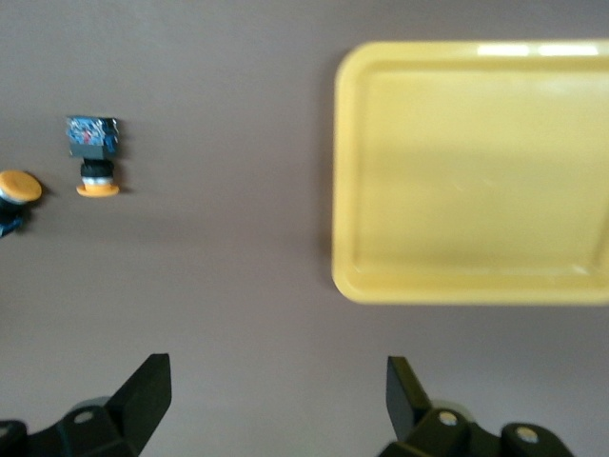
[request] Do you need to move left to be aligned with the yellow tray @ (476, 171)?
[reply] Nope
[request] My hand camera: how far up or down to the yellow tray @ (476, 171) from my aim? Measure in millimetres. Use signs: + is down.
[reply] -94
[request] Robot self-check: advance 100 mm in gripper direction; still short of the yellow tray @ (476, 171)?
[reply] Yep
